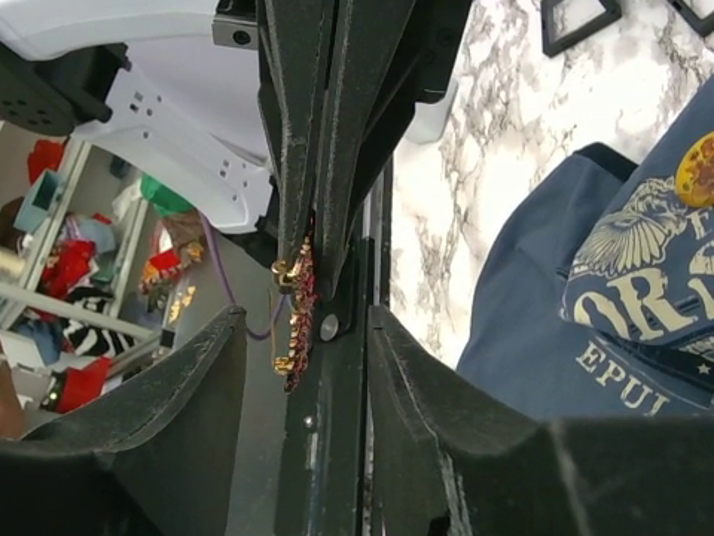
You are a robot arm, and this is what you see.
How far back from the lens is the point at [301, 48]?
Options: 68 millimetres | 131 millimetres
131 millimetres
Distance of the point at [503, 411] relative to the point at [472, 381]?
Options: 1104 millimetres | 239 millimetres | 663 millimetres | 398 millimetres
398 millimetres
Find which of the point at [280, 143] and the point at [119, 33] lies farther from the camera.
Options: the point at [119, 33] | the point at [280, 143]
the point at [119, 33]
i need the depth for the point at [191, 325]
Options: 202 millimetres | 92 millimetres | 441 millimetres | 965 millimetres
965 millimetres
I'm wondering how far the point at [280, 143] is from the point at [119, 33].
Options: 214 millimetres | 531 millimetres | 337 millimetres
214 millimetres
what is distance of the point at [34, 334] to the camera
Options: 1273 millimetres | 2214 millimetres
2214 millimetres
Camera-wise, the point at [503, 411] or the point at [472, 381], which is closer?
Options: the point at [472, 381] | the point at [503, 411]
the point at [503, 411]
